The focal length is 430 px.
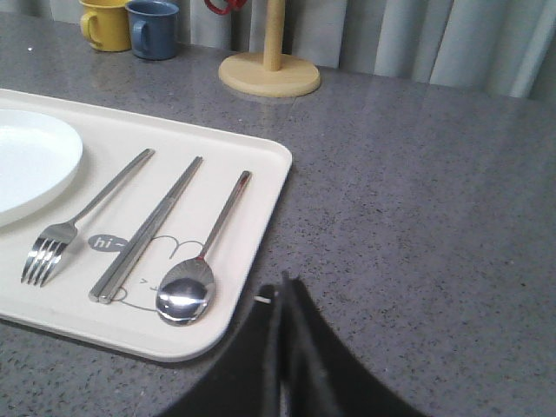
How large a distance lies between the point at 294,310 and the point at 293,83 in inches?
20.71

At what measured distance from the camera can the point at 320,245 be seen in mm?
350

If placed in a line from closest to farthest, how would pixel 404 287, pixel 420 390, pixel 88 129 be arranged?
pixel 420 390
pixel 404 287
pixel 88 129

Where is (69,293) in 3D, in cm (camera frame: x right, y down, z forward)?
(-13.9, 6.4, 29.0)

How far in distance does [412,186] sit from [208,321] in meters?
0.254

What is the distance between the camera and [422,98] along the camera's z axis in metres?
0.617

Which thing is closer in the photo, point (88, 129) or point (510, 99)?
point (88, 129)

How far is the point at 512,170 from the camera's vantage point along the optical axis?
1.550 ft

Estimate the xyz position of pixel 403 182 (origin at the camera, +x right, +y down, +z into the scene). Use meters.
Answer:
(0.130, -0.016, 0.435)

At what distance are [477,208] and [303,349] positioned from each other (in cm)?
38.0

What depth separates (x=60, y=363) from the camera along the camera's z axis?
0.824ft

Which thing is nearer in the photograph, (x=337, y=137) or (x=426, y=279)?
(x=426, y=279)

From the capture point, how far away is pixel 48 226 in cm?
31.7

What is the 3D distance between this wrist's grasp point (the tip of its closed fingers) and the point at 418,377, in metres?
0.186

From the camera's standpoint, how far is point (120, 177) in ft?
1.278

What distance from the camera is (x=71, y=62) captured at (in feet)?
1.994

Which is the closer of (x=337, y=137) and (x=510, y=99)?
(x=337, y=137)

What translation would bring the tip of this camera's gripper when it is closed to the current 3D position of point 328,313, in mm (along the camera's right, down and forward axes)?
(34, 47, 179)

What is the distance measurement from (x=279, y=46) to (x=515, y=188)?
0.354 meters

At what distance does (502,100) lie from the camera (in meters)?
0.637

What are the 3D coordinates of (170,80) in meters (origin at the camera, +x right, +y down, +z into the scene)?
(-0.143, -0.162, 0.588)

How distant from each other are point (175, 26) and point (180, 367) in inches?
20.91

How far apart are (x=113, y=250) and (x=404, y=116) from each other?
15.82 inches

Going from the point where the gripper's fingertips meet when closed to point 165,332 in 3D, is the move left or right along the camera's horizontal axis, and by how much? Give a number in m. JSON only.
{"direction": "left", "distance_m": 0.072}

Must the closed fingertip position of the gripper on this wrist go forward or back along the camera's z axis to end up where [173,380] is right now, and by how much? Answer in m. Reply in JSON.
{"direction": "forward", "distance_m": 0.132}

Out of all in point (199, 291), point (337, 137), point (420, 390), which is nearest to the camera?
point (420, 390)

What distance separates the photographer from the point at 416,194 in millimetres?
421
